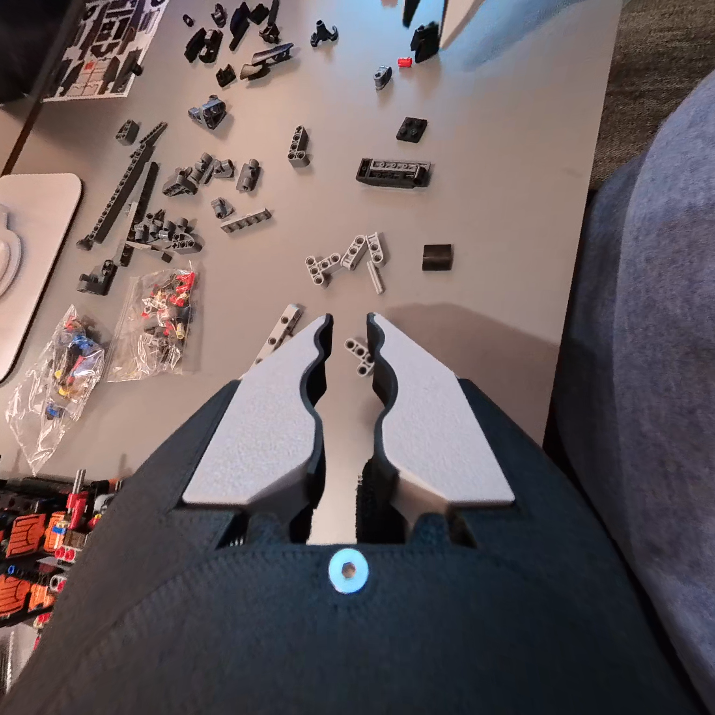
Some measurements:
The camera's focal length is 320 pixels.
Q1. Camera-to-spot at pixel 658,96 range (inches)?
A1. 36.1

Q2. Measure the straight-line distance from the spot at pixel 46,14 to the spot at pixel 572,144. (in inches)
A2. 25.3

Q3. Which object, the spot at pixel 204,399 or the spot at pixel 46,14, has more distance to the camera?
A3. spot at pixel 46,14

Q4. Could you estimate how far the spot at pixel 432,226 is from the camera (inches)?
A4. 7.9

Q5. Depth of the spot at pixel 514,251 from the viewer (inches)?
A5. 7.3

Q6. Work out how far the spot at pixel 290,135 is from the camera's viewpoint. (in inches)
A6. 9.9

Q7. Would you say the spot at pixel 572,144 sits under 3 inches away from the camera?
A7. No.

